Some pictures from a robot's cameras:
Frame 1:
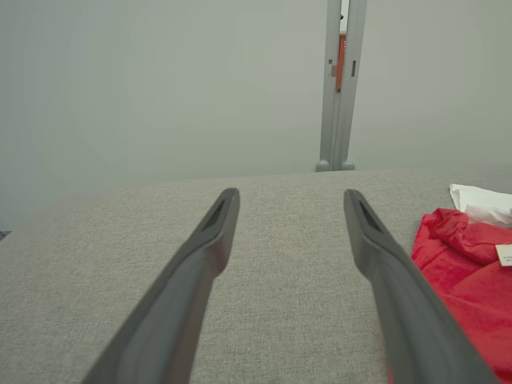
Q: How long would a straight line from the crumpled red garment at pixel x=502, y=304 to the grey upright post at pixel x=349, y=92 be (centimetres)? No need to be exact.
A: ~56 centimetres.
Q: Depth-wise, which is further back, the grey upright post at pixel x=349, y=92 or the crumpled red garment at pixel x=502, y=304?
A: The grey upright post.
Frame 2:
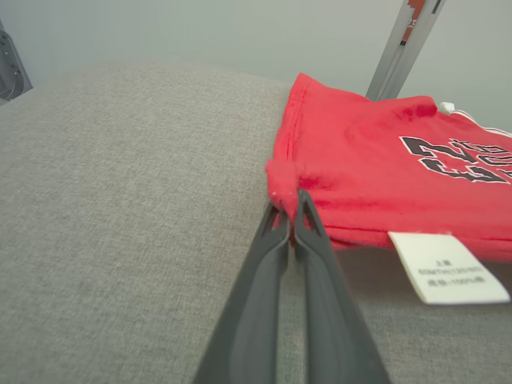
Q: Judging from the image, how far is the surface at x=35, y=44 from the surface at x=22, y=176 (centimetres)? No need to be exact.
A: ~78 centimetres.
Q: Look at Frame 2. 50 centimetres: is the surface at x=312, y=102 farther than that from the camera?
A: No.
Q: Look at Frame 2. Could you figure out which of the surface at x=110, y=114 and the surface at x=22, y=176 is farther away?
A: The surface at x=110, y=114.
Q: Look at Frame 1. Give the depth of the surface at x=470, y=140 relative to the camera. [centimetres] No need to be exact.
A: ~67 centimetres.
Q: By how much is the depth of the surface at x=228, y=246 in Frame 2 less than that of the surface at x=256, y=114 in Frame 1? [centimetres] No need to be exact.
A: 48 centimetres.
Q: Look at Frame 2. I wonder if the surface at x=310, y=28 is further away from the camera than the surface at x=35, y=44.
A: No.
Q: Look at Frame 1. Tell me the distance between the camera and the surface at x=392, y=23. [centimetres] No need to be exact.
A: ~53 centimetres.
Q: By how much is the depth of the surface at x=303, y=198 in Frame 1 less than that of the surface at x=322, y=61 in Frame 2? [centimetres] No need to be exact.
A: 29 centimetres.
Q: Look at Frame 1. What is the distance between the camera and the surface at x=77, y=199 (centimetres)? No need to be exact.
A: ~41 centimetres.
